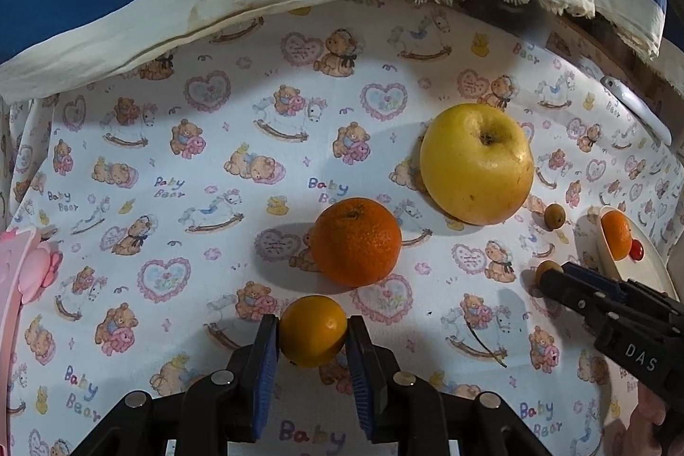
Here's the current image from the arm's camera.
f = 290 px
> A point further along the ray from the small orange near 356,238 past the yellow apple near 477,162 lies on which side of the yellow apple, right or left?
right
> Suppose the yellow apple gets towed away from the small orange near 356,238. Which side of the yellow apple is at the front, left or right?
right
